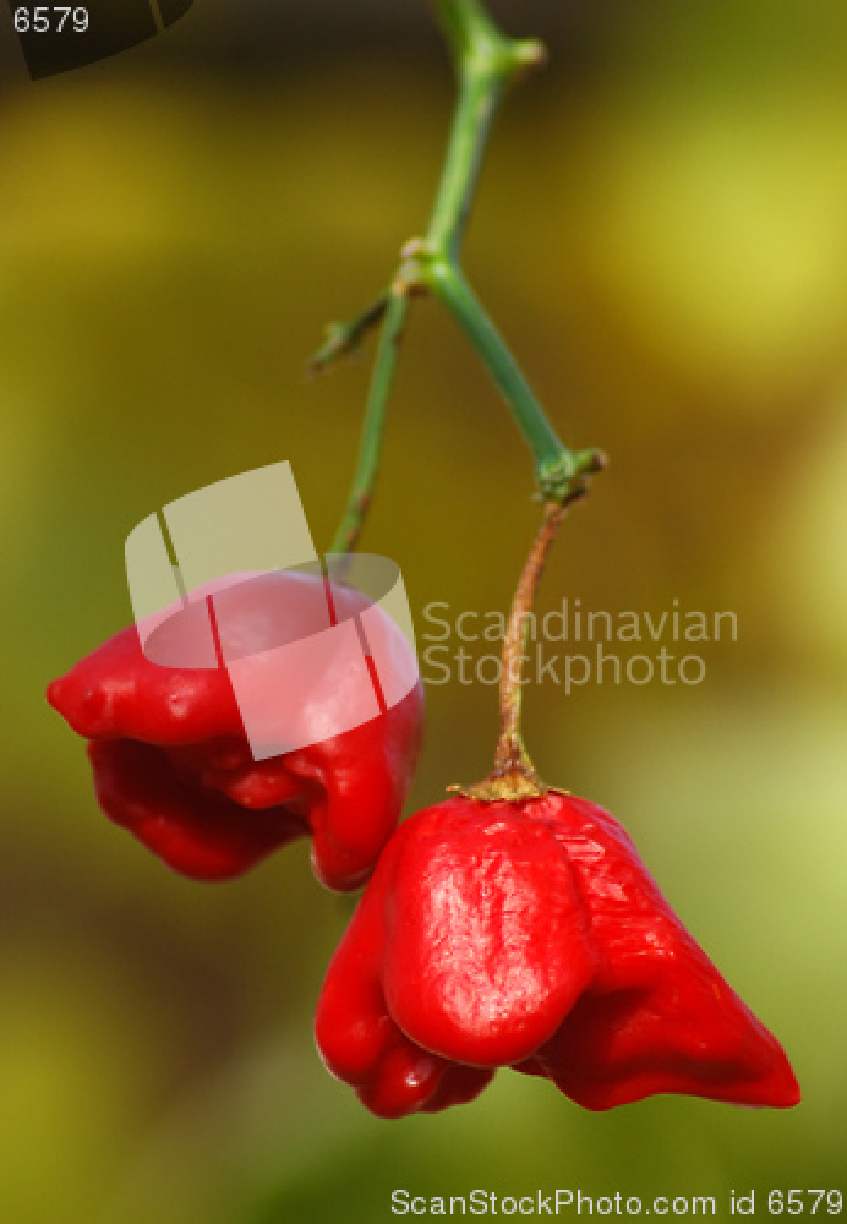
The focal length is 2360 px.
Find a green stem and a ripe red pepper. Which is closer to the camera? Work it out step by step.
Green stem: at (373, 422), depth ≈ 27.5 cm
Ripe red pepper: at (532, 973), depth ≈ 24.4 cm
Comparison: 24.4 < 27.5
Closer to the camera: ripe red pepper
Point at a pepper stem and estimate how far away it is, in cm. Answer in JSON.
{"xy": [512, 679], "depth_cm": 26.4}
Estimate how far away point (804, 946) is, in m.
0.409
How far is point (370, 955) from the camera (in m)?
0.261
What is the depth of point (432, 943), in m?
0.247
